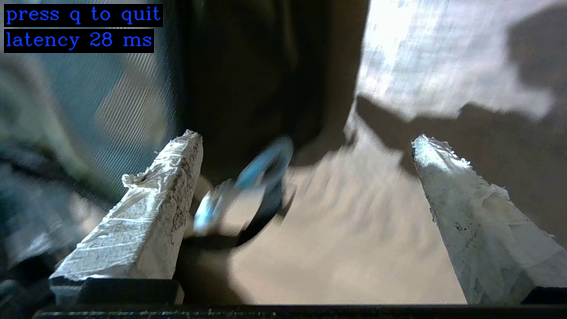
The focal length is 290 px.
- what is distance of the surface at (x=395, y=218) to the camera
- about 26.4 cm
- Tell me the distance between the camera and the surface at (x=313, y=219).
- about 31.3 cm
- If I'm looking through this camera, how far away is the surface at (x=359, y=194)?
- about 27.5 cm
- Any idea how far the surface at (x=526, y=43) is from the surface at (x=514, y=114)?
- about 4.6 cm
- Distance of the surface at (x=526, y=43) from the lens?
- about 18.1 cm
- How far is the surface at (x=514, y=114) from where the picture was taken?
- about 19.6 cm
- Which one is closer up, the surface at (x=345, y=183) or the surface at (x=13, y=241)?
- the surface at (x=345, y=183)
